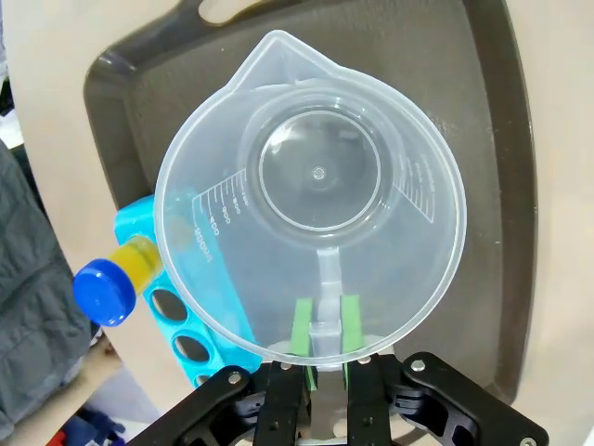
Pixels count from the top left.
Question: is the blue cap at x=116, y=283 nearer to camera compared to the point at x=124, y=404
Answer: Yes.

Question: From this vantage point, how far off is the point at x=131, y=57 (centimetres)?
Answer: 19.8 centimetres.

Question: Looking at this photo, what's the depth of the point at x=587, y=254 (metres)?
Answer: 0.215 metres.

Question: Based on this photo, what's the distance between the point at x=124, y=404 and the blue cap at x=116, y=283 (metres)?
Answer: 2.399 metres.

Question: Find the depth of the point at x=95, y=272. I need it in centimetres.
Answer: 14.2 centimetres.

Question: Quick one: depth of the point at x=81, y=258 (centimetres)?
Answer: 28.9 centimetres.

